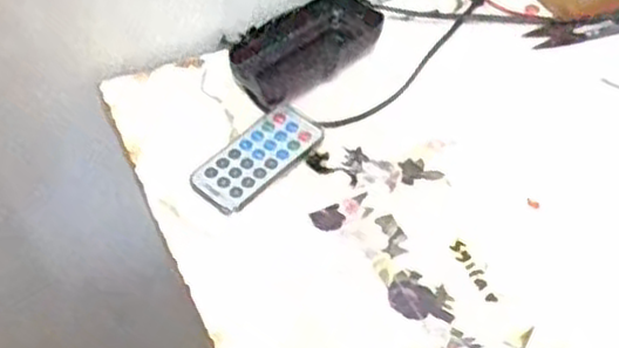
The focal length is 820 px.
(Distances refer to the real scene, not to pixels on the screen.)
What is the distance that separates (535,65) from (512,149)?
0.080m

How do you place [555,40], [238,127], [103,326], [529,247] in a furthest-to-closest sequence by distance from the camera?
[103,326], [555,40], [238,127], [529,247]

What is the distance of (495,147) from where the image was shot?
515mm

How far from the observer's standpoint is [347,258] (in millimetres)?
458

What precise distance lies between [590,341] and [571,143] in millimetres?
143

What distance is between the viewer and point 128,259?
0.814m

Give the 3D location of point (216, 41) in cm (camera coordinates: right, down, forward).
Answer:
(-6.4, -9.0, 57.2)

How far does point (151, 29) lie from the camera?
55.7 cm

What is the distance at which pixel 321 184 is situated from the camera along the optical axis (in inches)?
19.30

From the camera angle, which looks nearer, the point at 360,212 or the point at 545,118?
the point at 360,212

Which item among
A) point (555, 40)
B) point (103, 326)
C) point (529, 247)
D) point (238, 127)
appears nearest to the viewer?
point (529, 247)

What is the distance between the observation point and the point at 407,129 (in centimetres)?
52.5

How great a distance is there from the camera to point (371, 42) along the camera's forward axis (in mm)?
560

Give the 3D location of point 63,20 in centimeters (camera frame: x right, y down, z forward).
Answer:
(-15.9, -9.9, 53.7)

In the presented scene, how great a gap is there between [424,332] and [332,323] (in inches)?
1.91

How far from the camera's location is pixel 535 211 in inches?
18.92

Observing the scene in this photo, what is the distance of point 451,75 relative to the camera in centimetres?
55.3

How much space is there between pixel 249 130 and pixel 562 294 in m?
0.208

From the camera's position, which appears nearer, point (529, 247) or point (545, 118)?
point (529, 247)

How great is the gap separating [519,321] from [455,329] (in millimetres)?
35

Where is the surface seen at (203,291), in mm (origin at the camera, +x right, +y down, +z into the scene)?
(-57, 63, 436)

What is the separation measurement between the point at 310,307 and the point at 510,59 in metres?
0.240

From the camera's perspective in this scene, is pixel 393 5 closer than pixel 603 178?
No
